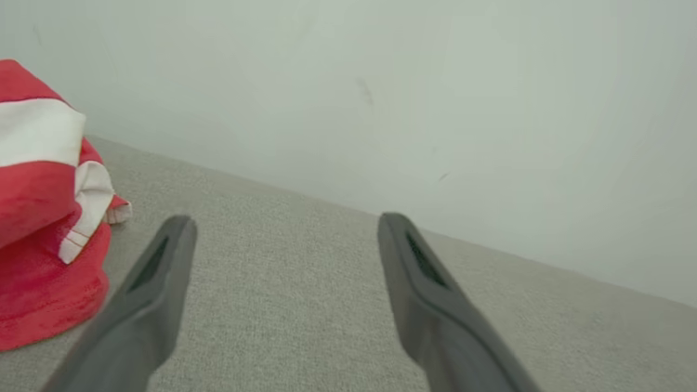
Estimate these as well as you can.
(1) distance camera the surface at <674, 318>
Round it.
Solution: The surface at <674, 318> sits about 0.53 m away.
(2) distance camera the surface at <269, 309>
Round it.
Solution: The surface at <269, 309> sits about 0.28 m away.
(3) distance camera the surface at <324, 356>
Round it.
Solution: The surface at <324, 356> sits about 0.27 m away.
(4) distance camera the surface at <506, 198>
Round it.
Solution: The surface at <506, 198> sits about 0.73 m away.
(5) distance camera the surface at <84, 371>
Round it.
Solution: The surface at <84, 371> sits about 0.06 m away.
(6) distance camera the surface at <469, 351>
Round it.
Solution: The surface at <469, 351> sits about 0.07 m away.
